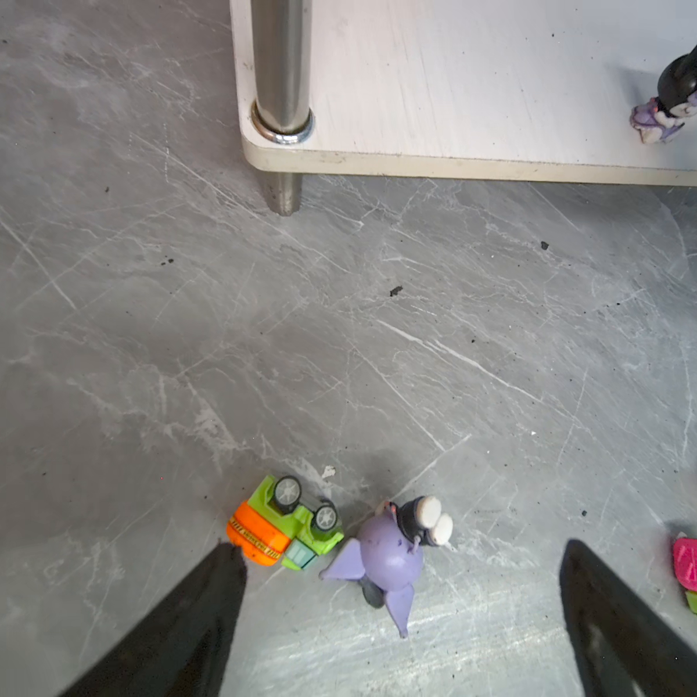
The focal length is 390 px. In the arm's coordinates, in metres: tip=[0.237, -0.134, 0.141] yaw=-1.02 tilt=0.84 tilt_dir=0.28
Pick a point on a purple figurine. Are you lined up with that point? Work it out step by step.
Purple figurine: pixel (388, 558)
Where the gripper would land if it went straight down: (336, 526)
Offset right in the picture ≈ 0.026 m
Offset up in the picture ≈ -0.013 m
Picture right, in the arm's axes = (cos(yaw), sin(yaw)) = (cos(-1.02), sin(-1.02)) = (0.523, -0.852)
Picture up, in the arm's axes = (-sin(yaw), cos(yaw)) = (0.852, 0.523)
Move = offset right × picture right + offset up × picture up = 0.026 × (0.523, -0.852) + (-0.013) × (0.852, 0.523) = (0.003, -0.029) m
New position = tip + move = (0.237, -0.134) + (0.003, -0.029) = (0.240, -0.163) m
Distance to move = √(0.003² + (-0.029)²) = 0.029 m
Lined up (within 0.02 m)? 0.029 ≥ 0.02, so no
